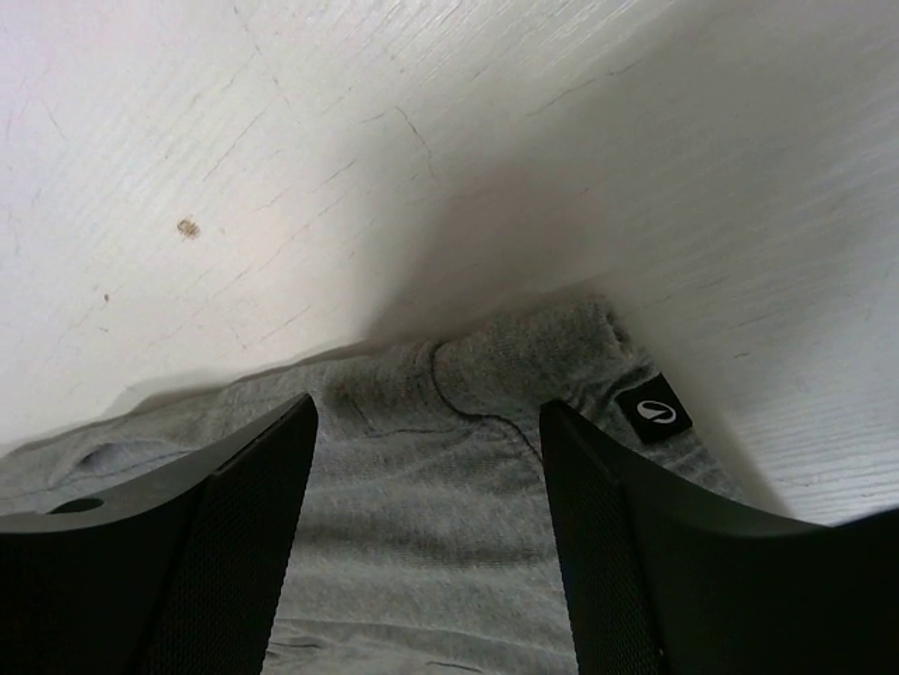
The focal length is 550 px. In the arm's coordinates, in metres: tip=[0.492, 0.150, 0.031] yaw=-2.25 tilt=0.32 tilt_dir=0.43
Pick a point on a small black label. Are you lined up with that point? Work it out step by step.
Small black label: at (651, 407)
Going straight down, the gripper lands at: (429, 397)
Error right in the image ≈ 0.057 m
Error up in the image ≈ 0.006 m
Image right, in the arm's axes = (cos(yaw), sin(yaw)) = (cos(-2.25), sin(-2.25)) = (-0.628, -0.778)
Image up, in the arm's axes = (-sin(yaw), cos(yaw)) = (0.778, -0.628)
Move = error right · image right + error up · image up = 0.057 · (-0.628, -0.778) + 0.006 · (0.778, -0.628) = (-0.031, -0.048) m
New position = tip + move = (0.492, 0.150) + (-0.031, -0.048) = (0.461, 0.102) m
Length of the move = √((-0.031)² + (-0.048)²) = 0.057 m
Lined up (within 0.02 m)? 0.057 ≥ 0.02, so no
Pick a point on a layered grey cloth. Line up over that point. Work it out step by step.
Layered grey cloth: at (423, 570)
Going straight down, the gripper lands at: (429, 397)
Error right in the image ≈ 0.000 m
Error up in the image ≈ -0.082 m
Image right, in the arm's axes = (cos(yaw), sin(yaw)) = (cos(-2.25), sin(-2.25)) = (-0.628, -0.778)
Image up, in the arm's axes = (-sin(yaw), cos(yaw)) = (0.778, -0.628)
Move = error right · image right + error up · image up = 0.000 · (-0.628, -0.778) + (-0.082) · (0.778, -0.628) = (-0.064, 0.051) m
New position = tip + move = (0.492, 0.150) + (-0.064, 0.051) = (0.428, 0.201) m
Length of the move = √((-0.064)² + 0.051²) = 0.082 m
Lined up before moving (within 0.02 m)? 0.082 ≥ 0.02, so no
